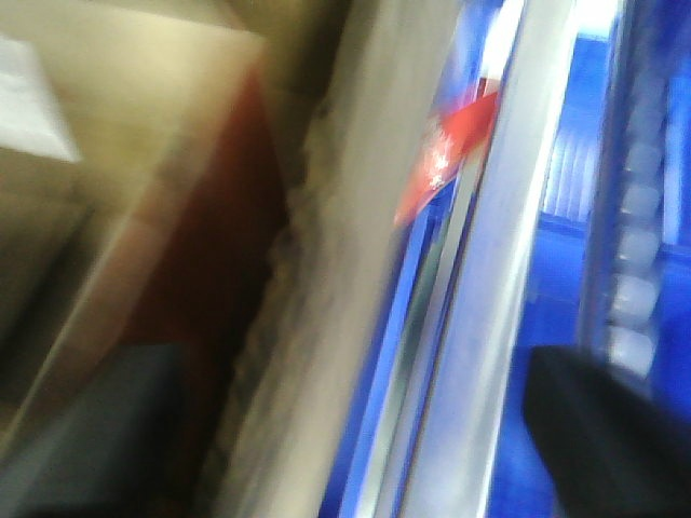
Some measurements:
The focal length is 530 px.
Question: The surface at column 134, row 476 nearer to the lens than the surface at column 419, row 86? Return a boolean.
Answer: true

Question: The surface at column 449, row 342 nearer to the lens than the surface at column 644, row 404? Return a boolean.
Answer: false

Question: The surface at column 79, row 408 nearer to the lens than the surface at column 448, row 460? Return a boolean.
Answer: true

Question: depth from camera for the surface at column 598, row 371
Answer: 10.0 centimeters

